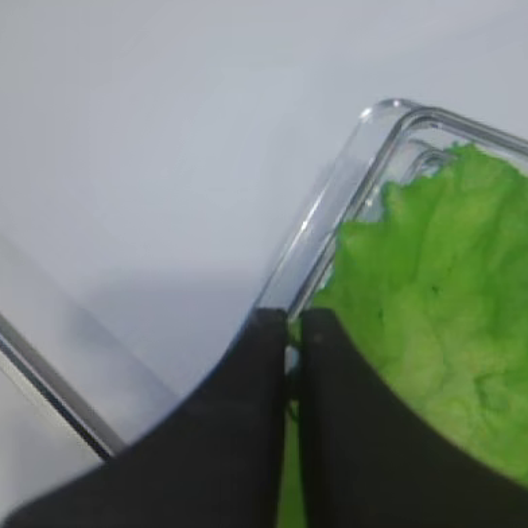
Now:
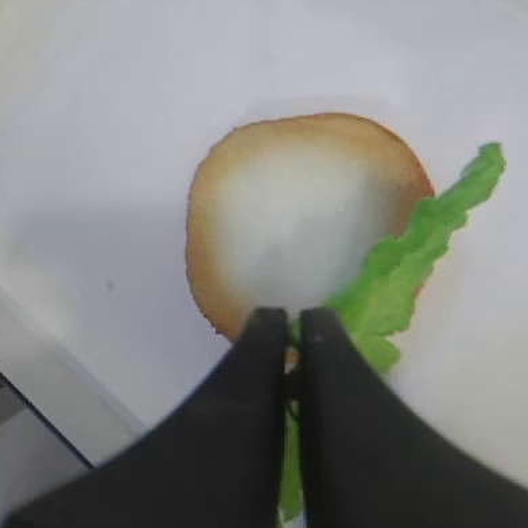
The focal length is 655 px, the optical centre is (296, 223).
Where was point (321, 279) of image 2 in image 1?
out of view
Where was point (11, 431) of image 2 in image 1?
out of view
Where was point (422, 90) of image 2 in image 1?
out of view
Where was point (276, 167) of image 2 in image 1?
out of view
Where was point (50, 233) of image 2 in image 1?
out of view
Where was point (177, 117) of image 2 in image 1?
out of view
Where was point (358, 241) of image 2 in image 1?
out of view
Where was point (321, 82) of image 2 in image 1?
out of view
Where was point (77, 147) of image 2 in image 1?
out of view
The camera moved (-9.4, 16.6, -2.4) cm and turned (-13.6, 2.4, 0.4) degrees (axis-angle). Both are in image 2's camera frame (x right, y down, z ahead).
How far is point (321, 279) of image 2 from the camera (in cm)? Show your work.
Match in image 1: out of view, so can't triangulate
Estimated depth: about 24.0 cm
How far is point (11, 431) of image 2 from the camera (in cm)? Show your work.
Match in image 1: out of view, so can't triangulate
Estimated depth: about 42.1 cm
